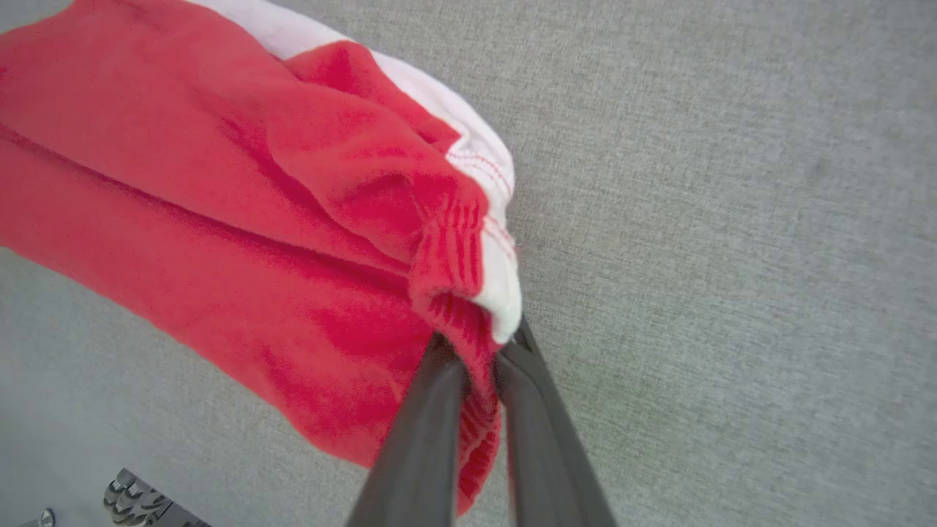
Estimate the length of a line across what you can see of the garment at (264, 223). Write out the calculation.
Actual size ≈ 15.3 cm
Opposite edges: (188, 344), (374, 52)
Apparent size = sqrt((374 - 188)^2 + (344 - 52)^2) = 346 px
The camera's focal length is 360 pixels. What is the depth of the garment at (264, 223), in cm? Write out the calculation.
Distance = focal length * actual size / apparent size = 360 * 15.3 / 346 = 15.9 cm
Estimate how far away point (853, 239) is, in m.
0.109
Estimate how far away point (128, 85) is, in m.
0.166
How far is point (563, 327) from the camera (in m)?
0.128
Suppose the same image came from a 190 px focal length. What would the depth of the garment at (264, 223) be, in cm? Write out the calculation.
Distance = focal length * actual size / apparent size = 190 * 15.3 / 346 = 8.4 cm
